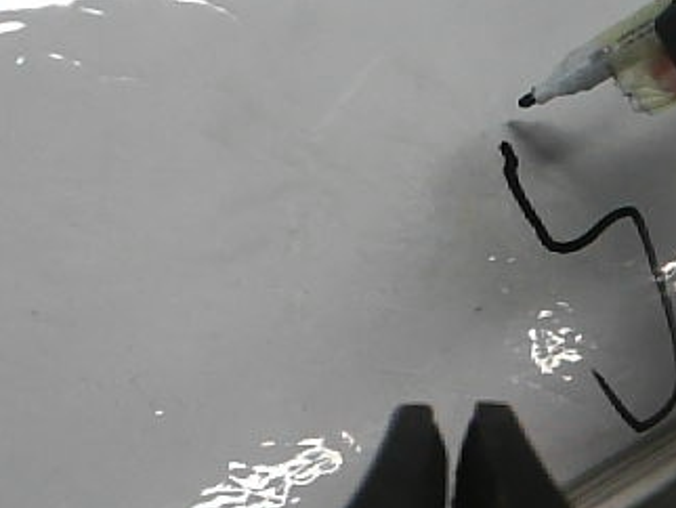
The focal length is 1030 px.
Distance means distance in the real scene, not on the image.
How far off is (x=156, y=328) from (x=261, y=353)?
0.033 m

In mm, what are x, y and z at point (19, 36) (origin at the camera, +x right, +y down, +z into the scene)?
(-94, -65, 320)

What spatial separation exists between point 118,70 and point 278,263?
0.255 feet

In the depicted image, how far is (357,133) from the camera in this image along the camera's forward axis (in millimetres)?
356

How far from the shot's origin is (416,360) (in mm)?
347

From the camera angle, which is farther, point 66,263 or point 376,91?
point 376,91

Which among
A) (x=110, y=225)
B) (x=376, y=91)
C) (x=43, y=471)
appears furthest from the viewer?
(x=376, y=91)

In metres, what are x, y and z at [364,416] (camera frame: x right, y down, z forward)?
(0.009, 0.052, 0.335)

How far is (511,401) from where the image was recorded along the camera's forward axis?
357 millimetres

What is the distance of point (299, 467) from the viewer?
32.4cm

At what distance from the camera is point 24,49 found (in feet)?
1.049

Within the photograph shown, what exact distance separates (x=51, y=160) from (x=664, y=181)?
23.3cm

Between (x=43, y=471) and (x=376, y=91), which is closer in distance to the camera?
(x=43, y=471)

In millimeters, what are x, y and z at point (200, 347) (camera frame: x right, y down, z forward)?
(-41, 28, 320)

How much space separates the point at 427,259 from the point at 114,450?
118 millimetres

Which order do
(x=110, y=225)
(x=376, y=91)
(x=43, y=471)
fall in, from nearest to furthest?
1. (x=43, y=471)
2. (x=110, y=225)
3. (x=376, y=91)

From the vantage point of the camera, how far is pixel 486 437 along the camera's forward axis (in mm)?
102

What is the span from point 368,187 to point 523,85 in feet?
0.270

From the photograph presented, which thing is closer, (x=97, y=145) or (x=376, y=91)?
(x=97, y=145)

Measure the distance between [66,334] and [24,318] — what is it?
12 millimetres

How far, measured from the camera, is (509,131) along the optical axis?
38.2 cm

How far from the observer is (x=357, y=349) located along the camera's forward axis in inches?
13.36

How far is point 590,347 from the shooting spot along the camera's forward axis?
1.227ft
